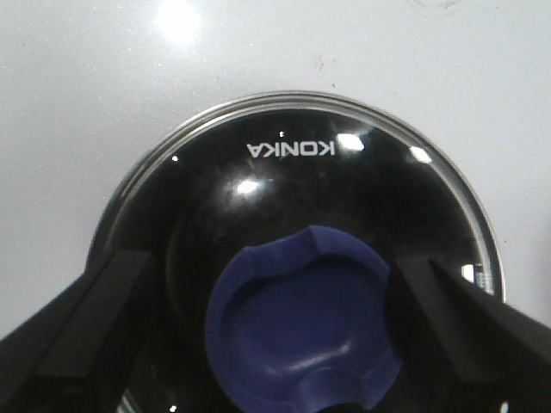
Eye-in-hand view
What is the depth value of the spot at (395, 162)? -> ~175 mm
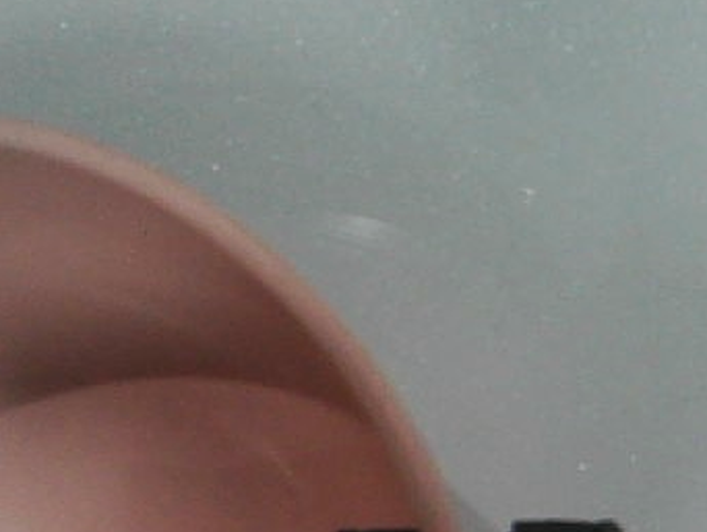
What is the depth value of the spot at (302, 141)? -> ~187 mm
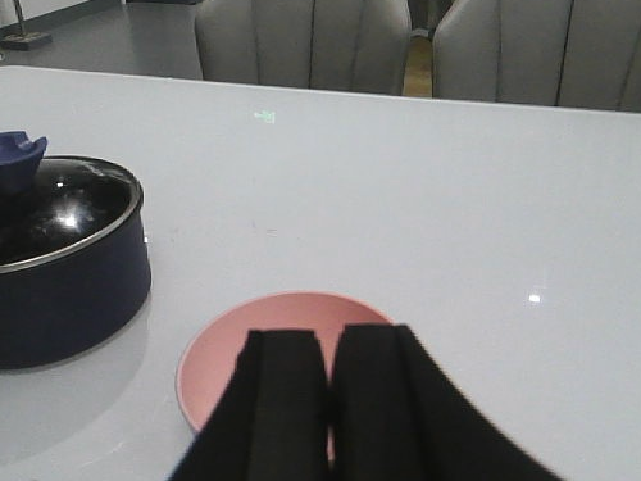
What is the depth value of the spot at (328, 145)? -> ~766 mm
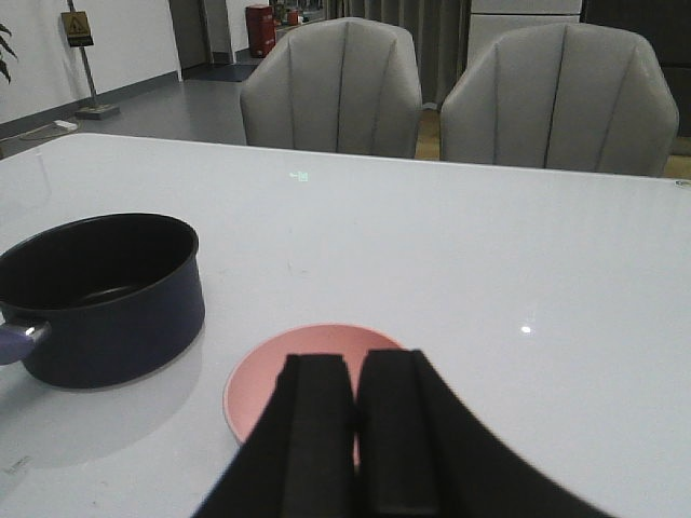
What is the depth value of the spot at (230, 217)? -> ~733 mm
